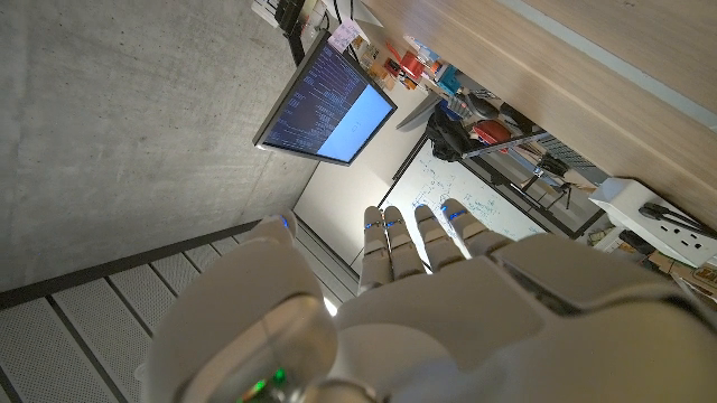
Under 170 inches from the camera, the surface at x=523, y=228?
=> Yes
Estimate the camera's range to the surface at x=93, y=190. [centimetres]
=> 106.5 centimetres
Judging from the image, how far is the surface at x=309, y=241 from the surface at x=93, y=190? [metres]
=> 1.640 metres
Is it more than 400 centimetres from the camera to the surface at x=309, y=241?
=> No
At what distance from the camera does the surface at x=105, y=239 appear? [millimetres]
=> 1244 millimetres
